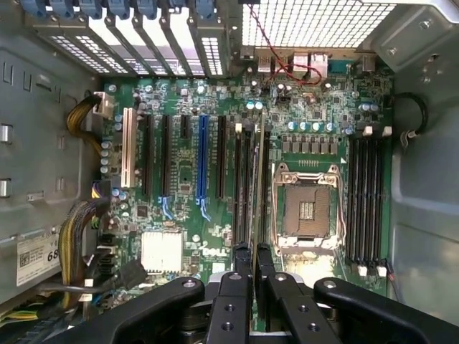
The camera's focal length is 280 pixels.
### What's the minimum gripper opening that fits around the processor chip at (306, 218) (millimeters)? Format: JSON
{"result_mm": 49}

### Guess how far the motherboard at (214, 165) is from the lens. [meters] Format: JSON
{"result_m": 0.313}

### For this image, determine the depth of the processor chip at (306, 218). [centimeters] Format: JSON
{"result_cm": 30.8}

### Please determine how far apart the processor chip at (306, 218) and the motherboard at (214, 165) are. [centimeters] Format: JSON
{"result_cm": 11.7}

